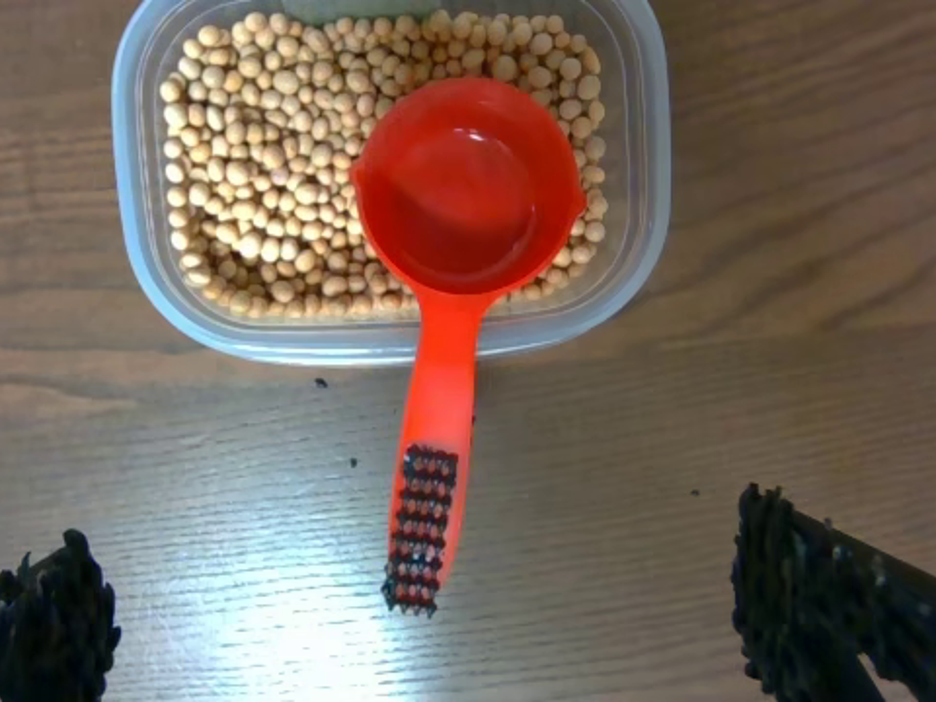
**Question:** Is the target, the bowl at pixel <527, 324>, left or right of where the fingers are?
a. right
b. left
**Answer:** a

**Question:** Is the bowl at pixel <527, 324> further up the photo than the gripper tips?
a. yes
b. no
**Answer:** a

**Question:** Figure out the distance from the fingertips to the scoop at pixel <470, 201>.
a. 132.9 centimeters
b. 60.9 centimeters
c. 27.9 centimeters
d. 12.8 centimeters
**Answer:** d

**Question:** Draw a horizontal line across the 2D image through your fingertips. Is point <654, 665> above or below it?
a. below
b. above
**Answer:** a

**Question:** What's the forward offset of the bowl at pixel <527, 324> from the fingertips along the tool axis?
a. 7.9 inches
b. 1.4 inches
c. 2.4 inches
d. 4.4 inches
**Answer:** d

